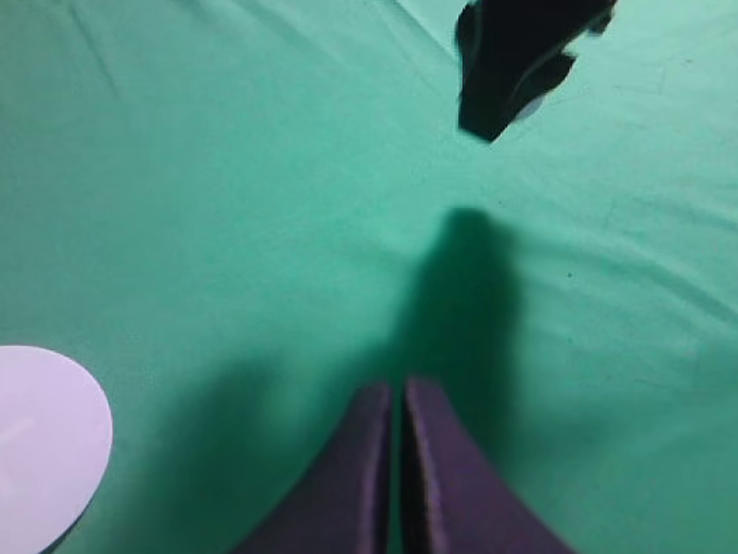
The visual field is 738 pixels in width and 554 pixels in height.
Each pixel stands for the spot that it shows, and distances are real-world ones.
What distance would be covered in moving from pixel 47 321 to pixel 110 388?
0.062 metres

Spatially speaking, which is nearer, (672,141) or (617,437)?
(617,437)

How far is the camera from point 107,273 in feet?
1.354

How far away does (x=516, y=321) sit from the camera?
37.7 centimetres

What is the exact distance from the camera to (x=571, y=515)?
31.9 cm

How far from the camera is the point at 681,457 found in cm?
33.1

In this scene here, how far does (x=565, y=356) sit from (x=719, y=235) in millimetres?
126

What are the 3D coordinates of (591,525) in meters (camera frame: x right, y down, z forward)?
(0.100, 0.112, 0.316)

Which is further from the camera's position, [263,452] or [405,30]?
[405,30]

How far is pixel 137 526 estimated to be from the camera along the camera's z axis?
329mm

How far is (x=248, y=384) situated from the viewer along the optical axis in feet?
1.203

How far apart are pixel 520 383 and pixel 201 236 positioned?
208 millimetres

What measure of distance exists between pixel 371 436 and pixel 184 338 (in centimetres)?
30.6

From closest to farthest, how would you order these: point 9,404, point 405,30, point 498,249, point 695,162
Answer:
point 9,404, point 498,249, point 695,162, point 405,30

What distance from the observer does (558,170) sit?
0.437m

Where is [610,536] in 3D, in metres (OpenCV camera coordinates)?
(0.108, 0.116, 0.313)

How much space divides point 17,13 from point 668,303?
0.541 meters

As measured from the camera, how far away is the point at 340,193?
438 mm

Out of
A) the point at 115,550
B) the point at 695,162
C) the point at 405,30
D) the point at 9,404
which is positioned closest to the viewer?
the point at 115,550

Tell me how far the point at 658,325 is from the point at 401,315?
0.454 ft

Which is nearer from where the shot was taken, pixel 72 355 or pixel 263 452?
pixel 263 452

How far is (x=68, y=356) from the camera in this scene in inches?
15.09

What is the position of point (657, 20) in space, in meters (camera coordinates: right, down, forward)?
(0.218, -0.194, 0.516)
